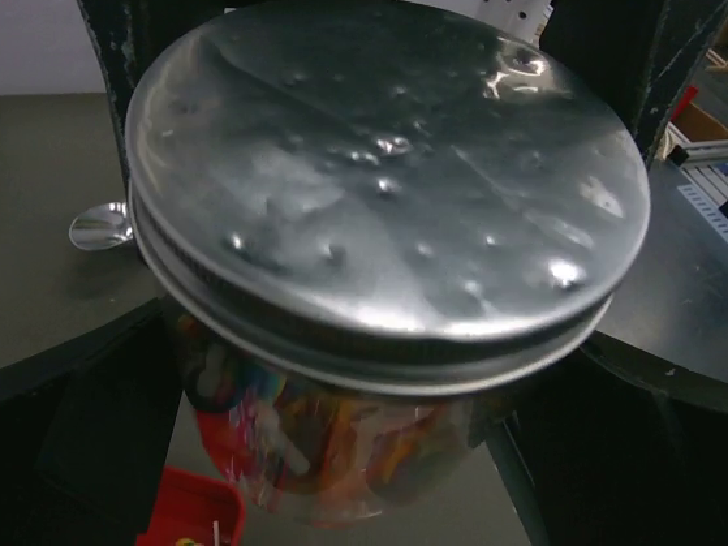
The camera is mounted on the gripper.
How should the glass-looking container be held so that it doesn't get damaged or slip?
Grip it firmly but gently around its sides and keep it level.
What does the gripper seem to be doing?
Grasping a jar
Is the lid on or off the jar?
On the jar
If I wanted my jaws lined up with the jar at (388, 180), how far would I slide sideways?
0.6 centimetres to the right
